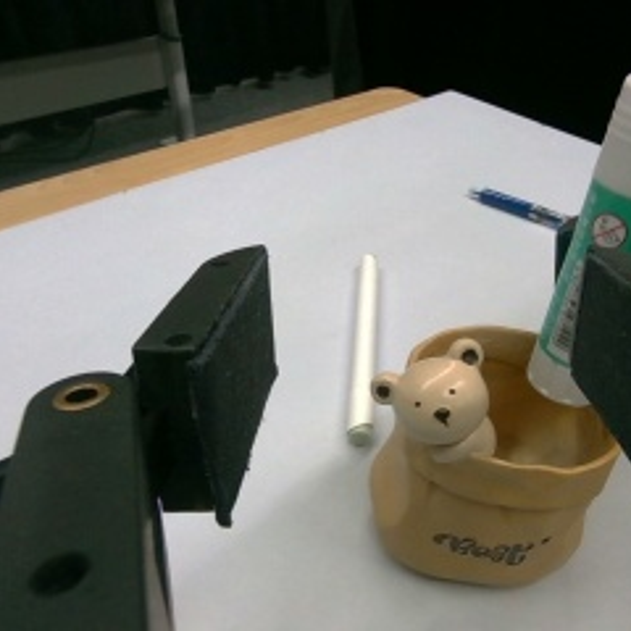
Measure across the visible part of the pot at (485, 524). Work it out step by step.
Physical size ~ 9.6 cm
Edges: (491, 584), (499, 327)
Size in pixels = sqrt((499 - 491)**2 + (584 - 327)**2) = 257 px
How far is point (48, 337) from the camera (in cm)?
31.6
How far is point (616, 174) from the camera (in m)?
0.148
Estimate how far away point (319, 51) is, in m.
2.649
